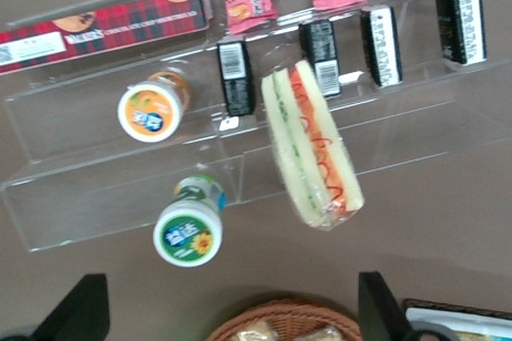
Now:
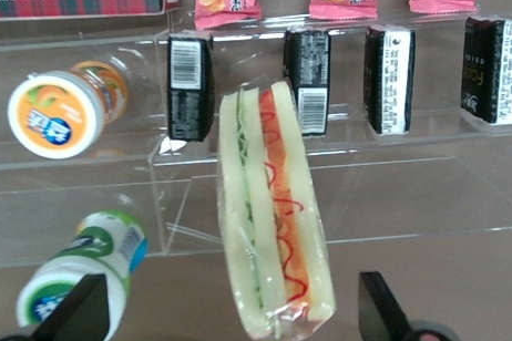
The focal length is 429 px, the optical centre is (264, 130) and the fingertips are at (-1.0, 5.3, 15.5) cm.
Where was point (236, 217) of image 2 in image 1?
[287, 155]
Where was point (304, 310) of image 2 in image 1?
[342, 204]
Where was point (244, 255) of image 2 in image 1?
[297, 177]
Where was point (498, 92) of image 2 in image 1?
[463, 40]
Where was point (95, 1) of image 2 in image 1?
[159, 28]
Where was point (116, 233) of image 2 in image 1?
[204, 187]
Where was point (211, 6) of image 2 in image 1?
[239, 15]
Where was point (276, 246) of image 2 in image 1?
[317, 169]
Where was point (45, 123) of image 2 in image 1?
[145, 117]
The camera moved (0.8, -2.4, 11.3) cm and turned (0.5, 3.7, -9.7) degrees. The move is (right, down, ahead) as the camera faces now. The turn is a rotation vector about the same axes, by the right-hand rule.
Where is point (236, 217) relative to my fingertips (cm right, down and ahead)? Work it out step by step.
Same point in image 1: (287, 155)
Lens distortion: small
With the camera's turn undone = (287, 155) rotated by (-0.5, -3.7, 9.7) degrees = (255, 160)
Parallax in y = 160 − 217 = -57 px
Pixels from centre = 160 − 130 = 30 px
Depth = (focal length × move down − pixels from centre × move ahead) / parallax = (429 × (-2.4) − 30 × 11.3) / (-57) = (-1029.6 − 339) / (-57) = -1368.6 / (-57) = 24.0 cm
Right of the camera = (x − centre x) × depth / focal length = (236 − 264) × 24.0 / 429 = -1.6 cm
Down from the camera = (y − centre y) × depth / focal length = (217 − 130) × 24.0 / 429 = 4.9 cm
From the fingertips = (right, down, depth) − fingertips = (-1.6, 4.9, 24.0) − (-1.0, 5.3, 15.5) = (-0.6, -0.4, 8.5) cm
Between the fingers? no
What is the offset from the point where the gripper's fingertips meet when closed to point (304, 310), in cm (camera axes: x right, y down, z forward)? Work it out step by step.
Same point in image 1: (342, 204)
Lens distortion: small
With the camera's turn undone = (342, 204) rotated by (-0.5, -3.7, 9.7) degrees = (300, 217)
Parallax in y = 217 − 310 = -93 px
Pixels from centre = 217 − 130 = 87 px
Depth = (focal length × move down − pixels from centre × move ahead) / parallax = (429 × (-2.4) − 87 × 11.3) / (-93) = (-1029.6 − 983.1) / (-93) = -2012.7 / (-93) = 21.6 cm
Right of the camera = (x − centre x) × depth / focal length = (304 − 264) × 21.6 / 429 = 2.0 cm
Down from the camera = (y − centre y) × depth / focal length = (310 − 130) × 21.6 / 429 = 9.1 cm
From the fingertips = (right, down, depth) − fingertips = (2.0, 9.1, 21.6) − (-1.0, 5.3, 15.5) = (3.0, 3.8, 6.1) cm
Between the fingers? no
